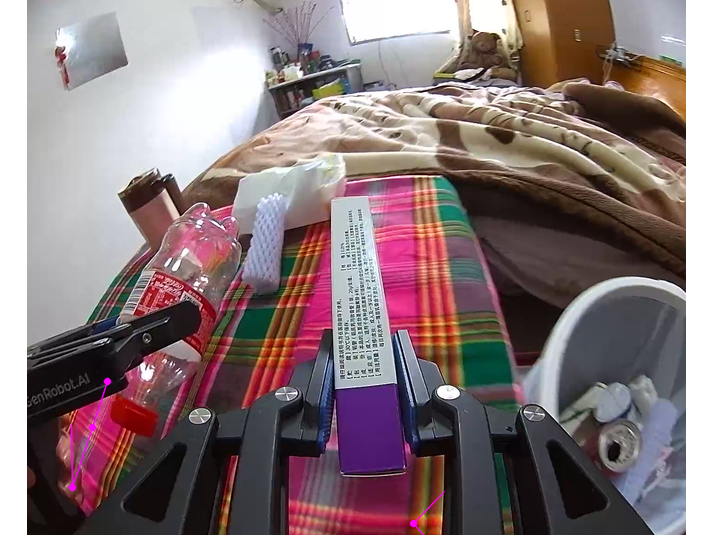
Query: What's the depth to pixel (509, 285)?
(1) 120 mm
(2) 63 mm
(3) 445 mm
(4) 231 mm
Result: (3) 445 mm
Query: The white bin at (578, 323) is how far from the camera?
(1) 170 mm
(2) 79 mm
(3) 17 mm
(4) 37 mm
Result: (1) 170 mm
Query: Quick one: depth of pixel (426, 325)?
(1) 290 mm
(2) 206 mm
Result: (2) 206 mm
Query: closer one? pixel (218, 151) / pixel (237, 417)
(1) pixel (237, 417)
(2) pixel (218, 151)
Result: (1) pixel (237, 417)
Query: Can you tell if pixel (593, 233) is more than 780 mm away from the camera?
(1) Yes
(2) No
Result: (2) No
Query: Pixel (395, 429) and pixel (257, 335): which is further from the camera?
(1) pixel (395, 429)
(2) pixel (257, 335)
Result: (2) pixel (257, 335)
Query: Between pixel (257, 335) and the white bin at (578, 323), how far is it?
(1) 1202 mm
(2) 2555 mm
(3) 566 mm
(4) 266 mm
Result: (4) 266 mm
